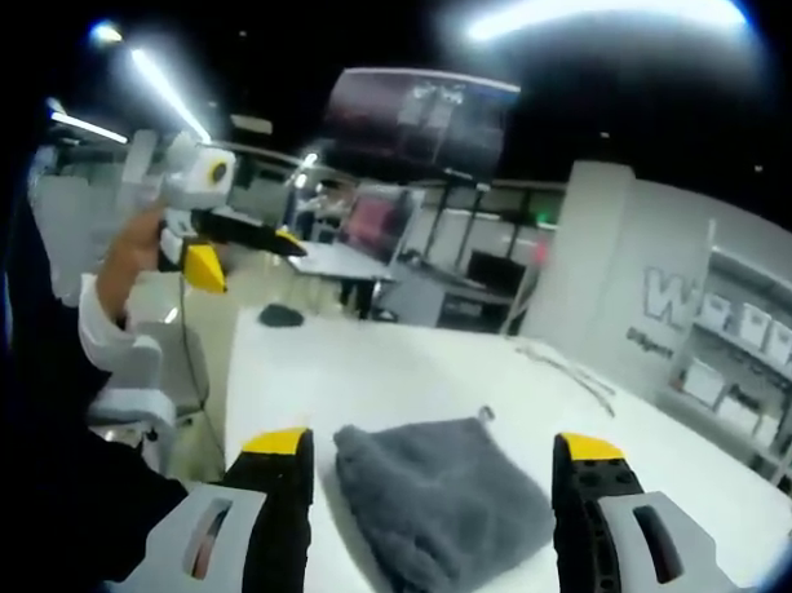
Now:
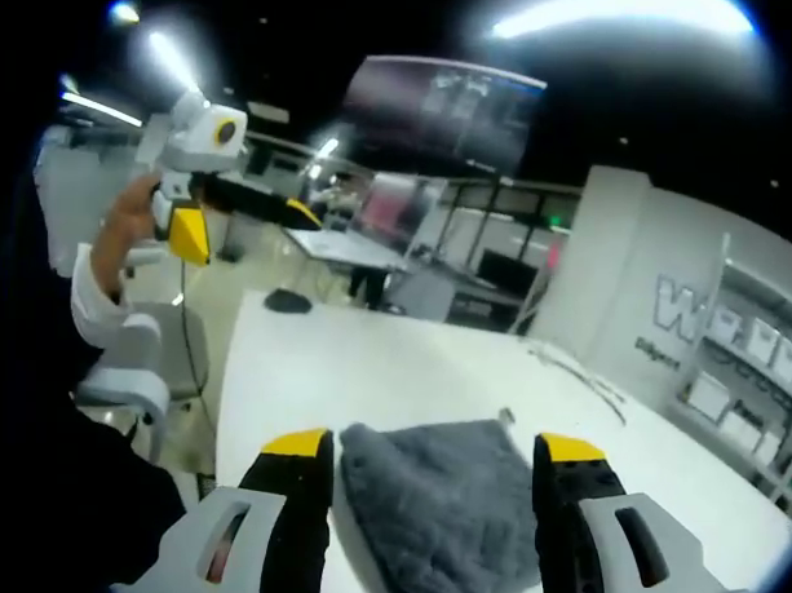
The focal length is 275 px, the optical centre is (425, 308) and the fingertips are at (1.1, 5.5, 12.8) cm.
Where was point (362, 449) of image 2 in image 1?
[353, 448]
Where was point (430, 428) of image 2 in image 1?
[416, 426]
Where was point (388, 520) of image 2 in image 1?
[377, 508]
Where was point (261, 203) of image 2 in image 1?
[253, 235]
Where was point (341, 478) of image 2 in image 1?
[336, 474]
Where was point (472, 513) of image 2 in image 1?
[452, 500]
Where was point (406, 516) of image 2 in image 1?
[393, 504]
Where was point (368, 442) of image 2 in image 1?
[359, 441]
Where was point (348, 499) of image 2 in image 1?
[342, 491]
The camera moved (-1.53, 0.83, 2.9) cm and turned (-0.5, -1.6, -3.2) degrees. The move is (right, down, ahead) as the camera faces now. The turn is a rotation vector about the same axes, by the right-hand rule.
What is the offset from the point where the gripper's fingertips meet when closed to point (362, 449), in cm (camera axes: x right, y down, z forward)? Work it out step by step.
Match in image 1: (353, 448)
Lens distortion: too large to triangulate
Depth ≈ 18.8 cm
Right of the camera ≈ -4.8 cm
Down from the camera ≈ 10.9 cm
From the fingertips = (right, down, depth) − fingertips = (-4.8, 10.9, 18.8) − (1.1, 5.5, 12.8) = (-5.9, 5.4, 6.0) cm
Between the fingers? no
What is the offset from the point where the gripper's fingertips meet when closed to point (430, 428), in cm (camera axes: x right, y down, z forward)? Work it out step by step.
Match in image 1: (416, 426)
Lens distortion: too large to triangulate
Depth ≈ 24.0 cm
Right of the camera ≈ 0.5 cm
Down from the camera ≈ 11.2 cm
From the fingertips = (right, down, depth) − fingertips = (0.5, 11.2, 24.0) − (1.1, 5.5, 12.8) = (-0.6, 5.7, 11.2) cm
Between the fingers? no
